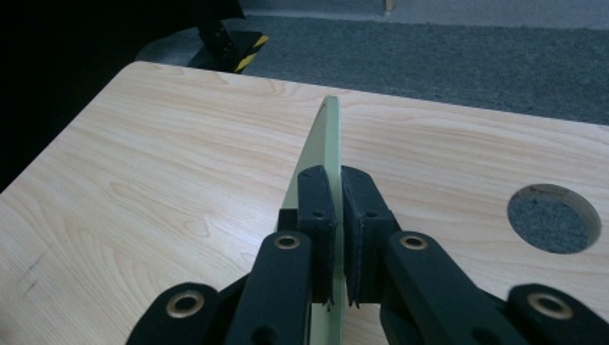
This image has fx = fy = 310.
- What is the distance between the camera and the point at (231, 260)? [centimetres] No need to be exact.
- roughly 25 centimetres
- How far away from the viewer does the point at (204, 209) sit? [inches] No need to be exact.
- roughly 11 inches
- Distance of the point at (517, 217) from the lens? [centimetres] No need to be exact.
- roughly 22 centimetres
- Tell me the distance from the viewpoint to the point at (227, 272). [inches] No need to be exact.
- roughly 10 inches
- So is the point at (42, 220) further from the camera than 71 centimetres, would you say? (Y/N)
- N
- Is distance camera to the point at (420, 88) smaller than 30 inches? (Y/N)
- N
